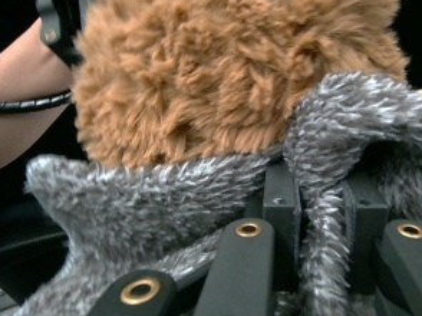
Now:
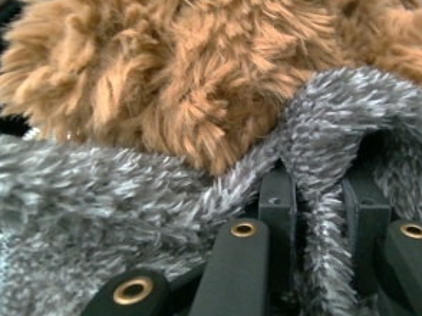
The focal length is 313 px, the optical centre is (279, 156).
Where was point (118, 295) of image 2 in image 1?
on the gripper
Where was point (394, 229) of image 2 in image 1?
on the gripper
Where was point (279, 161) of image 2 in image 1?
moved
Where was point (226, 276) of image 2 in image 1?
on the gripper
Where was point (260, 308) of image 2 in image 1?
on the gripper
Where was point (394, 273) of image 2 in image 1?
on the gripper
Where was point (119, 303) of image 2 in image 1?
on the gripper
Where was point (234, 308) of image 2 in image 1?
on the gripper
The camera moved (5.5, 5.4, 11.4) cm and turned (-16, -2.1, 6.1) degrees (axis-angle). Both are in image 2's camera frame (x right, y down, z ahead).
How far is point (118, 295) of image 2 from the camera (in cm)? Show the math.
Match in image 1: it moves with the camera, so can't triangulate
Depth ≈ 5.3 cm
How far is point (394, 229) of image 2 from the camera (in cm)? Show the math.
Match in image 1: it moves with the camera, so can't triangulate
Depth ≈ 6.8 cm
